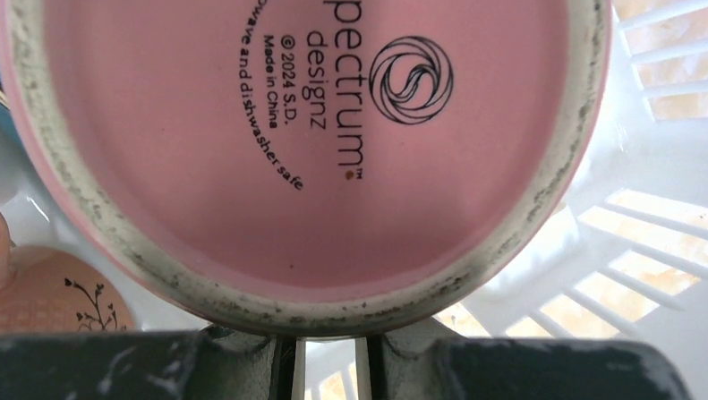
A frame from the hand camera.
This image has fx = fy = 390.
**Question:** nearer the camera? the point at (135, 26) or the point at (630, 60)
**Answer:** Of the two, the point at (135, 26) and the point at (630, 60), the one nearest the camera is the point at (135, 26).

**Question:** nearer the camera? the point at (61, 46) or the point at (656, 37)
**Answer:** Of the two, the point at (61, 46) and the point at (656, 37), the one nearest the camera is the point at (61, 46).

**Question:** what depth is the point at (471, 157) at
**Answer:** In camera coordinates, the point at (471, 157) has a depth of 75 mm.

